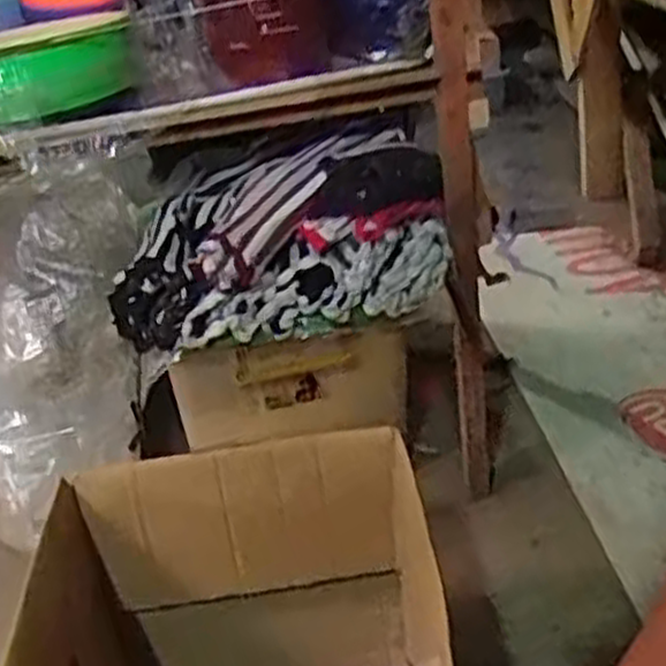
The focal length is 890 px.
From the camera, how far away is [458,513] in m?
1.362

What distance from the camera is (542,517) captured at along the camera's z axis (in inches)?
52.29

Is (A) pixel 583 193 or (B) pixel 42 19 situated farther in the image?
(A) pixel 583 193

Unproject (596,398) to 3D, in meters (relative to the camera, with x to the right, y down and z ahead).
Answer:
(0.460, 0.112, 1.591)

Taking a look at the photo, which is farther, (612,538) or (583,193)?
(583,193)

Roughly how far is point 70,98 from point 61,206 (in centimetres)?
54.4

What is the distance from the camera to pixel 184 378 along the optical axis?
124.7 centimetres

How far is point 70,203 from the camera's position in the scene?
1516mm

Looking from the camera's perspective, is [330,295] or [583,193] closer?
[330,295]

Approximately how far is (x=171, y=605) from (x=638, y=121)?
1648mm

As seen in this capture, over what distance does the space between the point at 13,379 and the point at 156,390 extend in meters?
0.209

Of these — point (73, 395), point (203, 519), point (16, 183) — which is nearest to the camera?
point (203, 519)

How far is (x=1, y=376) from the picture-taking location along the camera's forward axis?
126.1 centimetres

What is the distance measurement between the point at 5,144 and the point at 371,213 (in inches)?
17.80

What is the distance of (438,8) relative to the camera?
3.380 ft

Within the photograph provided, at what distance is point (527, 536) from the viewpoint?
4.289 feet

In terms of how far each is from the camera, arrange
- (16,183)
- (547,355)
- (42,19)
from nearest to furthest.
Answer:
1. (42,19)
2. (16,183)
3. (547,355)

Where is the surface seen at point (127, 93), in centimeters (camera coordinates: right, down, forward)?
(-25.1, -29.2, 106.6)

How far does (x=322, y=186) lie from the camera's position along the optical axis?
115.1 cm

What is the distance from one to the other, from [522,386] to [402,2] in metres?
0.791

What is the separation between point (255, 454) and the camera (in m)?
0.931

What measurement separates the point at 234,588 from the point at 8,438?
1.530 feet

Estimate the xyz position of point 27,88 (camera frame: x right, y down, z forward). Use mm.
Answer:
(-341, -272, 966)
